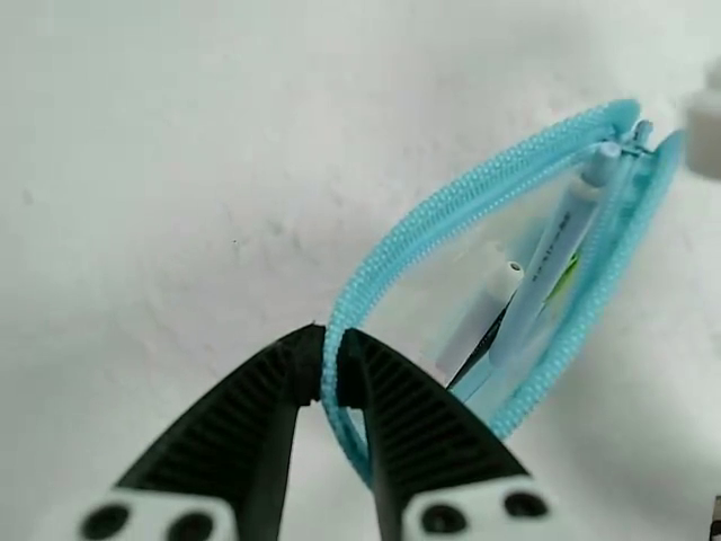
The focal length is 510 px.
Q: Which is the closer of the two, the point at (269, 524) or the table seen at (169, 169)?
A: The point at (269, 524), it seems.
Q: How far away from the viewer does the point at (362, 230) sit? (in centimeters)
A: Close to 31.6 centimeters.
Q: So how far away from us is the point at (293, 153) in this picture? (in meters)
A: Its depth is about 0.327 meters.
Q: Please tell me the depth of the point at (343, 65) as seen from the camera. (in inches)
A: Its depth is about 13.2 inches.
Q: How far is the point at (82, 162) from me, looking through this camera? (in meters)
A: Looks like 0.335 meters.
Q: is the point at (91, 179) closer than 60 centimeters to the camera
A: Yes.
